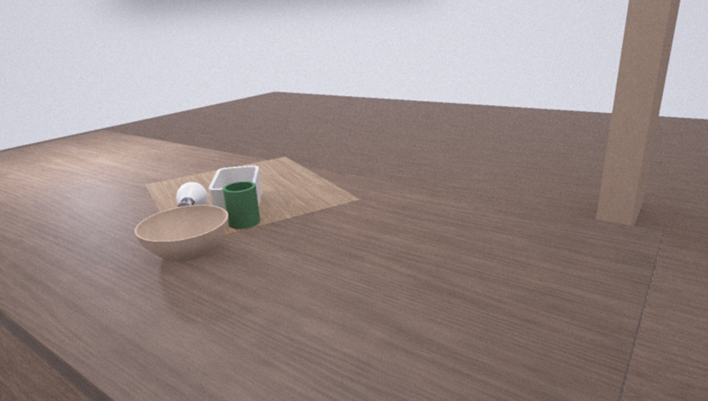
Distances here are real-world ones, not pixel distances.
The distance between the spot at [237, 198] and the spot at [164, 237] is 13.0cm.
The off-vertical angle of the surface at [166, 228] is 34 degrees.
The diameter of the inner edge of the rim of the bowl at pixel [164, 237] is 13.2cm.
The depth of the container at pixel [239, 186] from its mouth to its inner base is 6.6cm.
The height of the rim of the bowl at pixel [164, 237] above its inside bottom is 4.6cm.
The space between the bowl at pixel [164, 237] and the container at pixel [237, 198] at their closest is 2.4cm.
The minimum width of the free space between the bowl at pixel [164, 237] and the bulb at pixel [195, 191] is 5.0cm.
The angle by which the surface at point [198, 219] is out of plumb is 30 degrees.
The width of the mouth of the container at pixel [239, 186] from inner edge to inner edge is 4.6cm.
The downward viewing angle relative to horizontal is 21 degrees.
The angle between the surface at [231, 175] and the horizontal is 90 degrees.
